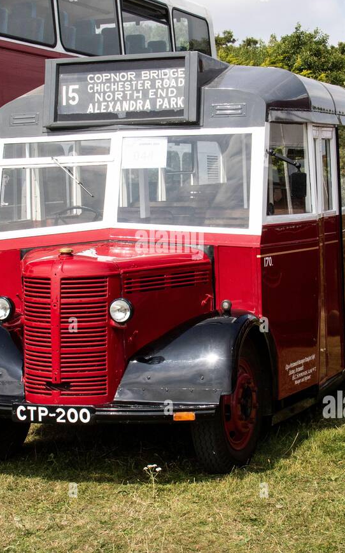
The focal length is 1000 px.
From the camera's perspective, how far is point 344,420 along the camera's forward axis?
8.13 m

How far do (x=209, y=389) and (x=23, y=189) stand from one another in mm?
2334

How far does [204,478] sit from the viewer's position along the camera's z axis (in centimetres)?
651

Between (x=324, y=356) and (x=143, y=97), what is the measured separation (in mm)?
2640

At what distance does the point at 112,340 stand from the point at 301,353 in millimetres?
1947

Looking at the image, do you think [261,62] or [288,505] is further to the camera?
[261,62]

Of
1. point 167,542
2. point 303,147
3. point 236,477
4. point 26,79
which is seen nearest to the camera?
point 167,542

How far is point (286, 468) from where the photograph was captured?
667cm

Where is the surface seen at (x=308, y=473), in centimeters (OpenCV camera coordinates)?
(89, 129, 654)

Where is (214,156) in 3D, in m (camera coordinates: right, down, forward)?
(0.30, -0.84, 6.95)

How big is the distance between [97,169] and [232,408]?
6.59 feet

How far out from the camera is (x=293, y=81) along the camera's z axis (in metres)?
7.52

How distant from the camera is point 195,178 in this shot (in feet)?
23.1

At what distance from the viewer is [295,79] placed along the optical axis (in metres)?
7.58

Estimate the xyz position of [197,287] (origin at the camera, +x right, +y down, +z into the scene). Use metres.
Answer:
(0.18, 0.08, 6.95)

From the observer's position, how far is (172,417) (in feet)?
20.2

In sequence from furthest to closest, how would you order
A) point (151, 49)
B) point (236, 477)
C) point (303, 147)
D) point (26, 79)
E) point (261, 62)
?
point (261, 62)
point (151, 49)
point (26, 79)
point (303, 147)
point (236, 477)

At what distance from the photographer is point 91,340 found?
6.28m

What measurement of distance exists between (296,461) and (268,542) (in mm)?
1456

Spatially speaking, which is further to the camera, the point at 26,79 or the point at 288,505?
the point at 26,79

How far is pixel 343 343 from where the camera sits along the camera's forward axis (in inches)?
345

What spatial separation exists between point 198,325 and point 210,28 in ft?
29.8
